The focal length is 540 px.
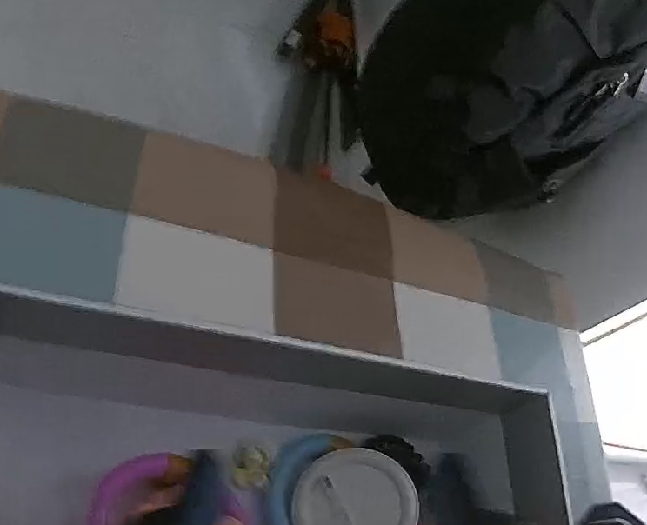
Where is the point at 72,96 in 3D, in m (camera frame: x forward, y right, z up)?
(0.749, -0.388, 0.272)

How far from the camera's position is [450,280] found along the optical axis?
0.279m

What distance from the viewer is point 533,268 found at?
0.329 meters

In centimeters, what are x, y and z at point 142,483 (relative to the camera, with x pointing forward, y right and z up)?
(13.6, -5.2, -6.1)

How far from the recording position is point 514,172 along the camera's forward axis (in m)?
0.428

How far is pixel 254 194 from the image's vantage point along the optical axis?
24.0 centimetres

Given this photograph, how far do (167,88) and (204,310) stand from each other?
766 mm

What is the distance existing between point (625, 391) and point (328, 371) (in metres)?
0.576

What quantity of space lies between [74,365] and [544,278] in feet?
0.956

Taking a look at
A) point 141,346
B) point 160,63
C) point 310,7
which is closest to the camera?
point 141,346

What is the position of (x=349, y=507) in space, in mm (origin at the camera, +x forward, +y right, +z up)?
(161, 8, -79)

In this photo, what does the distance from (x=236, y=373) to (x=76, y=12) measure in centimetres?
96.2

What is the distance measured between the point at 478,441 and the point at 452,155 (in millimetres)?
320

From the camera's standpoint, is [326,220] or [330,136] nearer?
[326,220]

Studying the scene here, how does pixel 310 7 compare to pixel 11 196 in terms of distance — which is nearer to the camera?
pixel 11 196

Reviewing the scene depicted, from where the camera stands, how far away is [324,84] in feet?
3.538

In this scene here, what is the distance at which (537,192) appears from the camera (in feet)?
1.400

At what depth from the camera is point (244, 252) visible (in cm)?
22.1

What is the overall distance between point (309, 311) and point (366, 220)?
0.067m

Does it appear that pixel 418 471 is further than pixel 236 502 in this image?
Yes

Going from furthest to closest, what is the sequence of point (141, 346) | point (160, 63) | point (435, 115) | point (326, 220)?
point (160, 63)
point (435, 115)
point (326, 220)
point (141, 346)

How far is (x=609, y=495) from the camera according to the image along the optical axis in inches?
10.28

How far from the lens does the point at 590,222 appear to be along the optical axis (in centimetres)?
45.7
